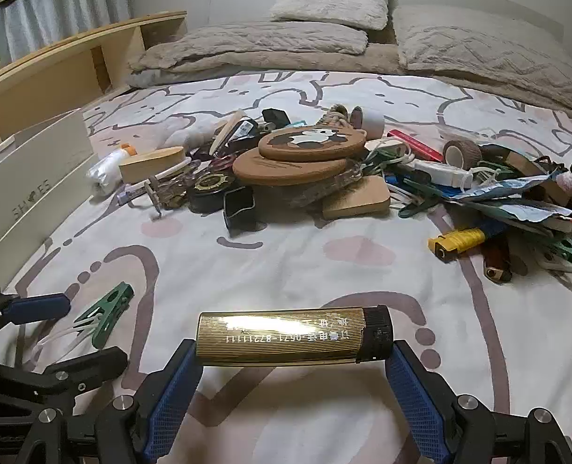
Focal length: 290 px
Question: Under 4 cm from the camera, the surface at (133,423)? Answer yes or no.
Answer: No.

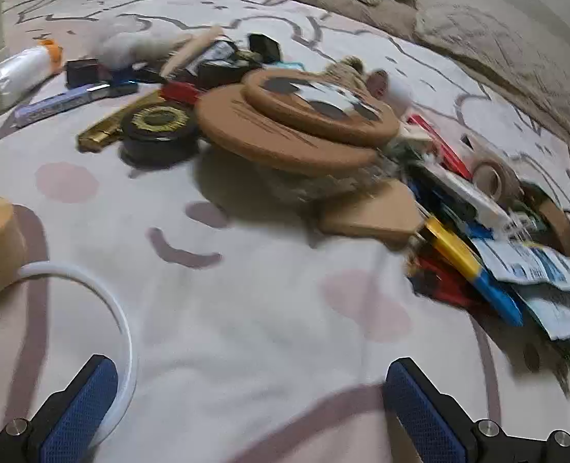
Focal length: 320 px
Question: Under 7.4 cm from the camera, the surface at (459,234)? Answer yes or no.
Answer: No.

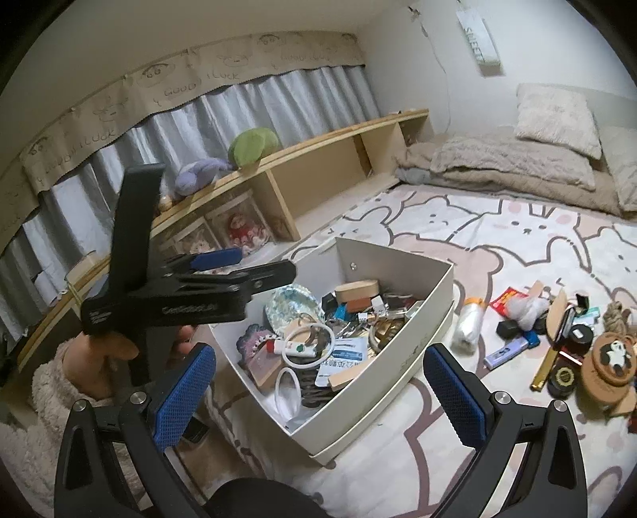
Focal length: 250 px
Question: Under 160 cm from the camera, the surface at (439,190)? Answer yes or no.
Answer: Yes.

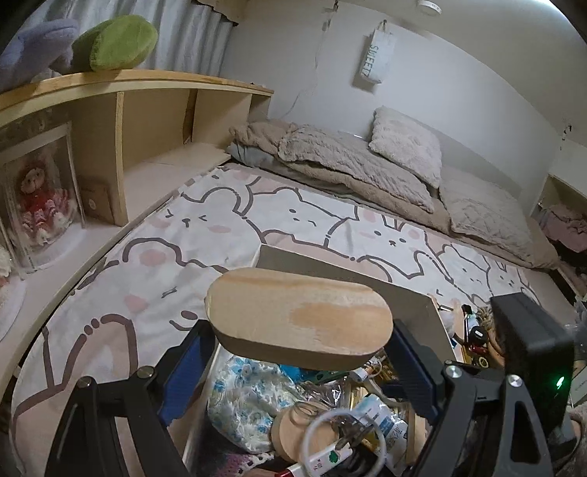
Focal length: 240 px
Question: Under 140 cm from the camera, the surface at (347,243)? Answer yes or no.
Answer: Yes.

